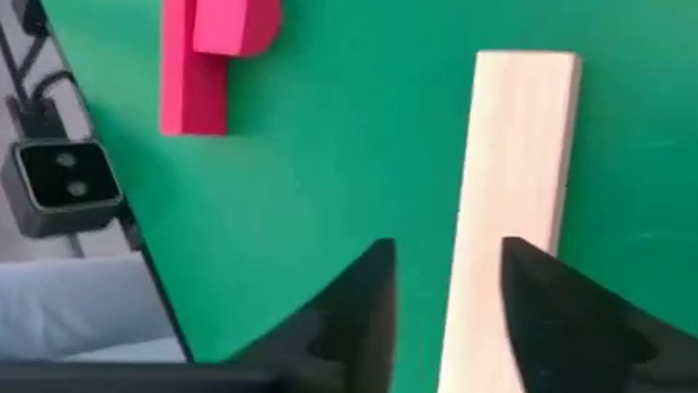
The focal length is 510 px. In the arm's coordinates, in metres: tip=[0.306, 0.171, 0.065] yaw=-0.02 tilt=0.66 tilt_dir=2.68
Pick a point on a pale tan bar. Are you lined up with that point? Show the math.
Pale tan bar: pixel (521, 184)
Spot straight below the gripper: (540, 217)
Error right in the image ≈ -0.006 m
Error up in the image ≈ 0.010 m
Image right, in the arm's axes = (cos(yaw), sin(yaw)) = (cos(-0.02), sin(-0.02)) = (1.000, -0.020)
Image up, in the arm's axes = (-sin(yaw), cos(yaw)) = (0.020, 1.000)
Move = error right × image right + error up × image up = -0.006 × (1.000, -0.020) + 0.010 × (0.020, 1.000) = (-0.006, 0.010) m
Goal = tip + move = (0.306, 0.171) + (-0.006, 0.010) = (0.300, 0.181) m
Length of the move = √((-0.006)² + 0.010²) = 0.012 m
Lined up (within 0.02 m)? 0.012 < 0.02, so yes
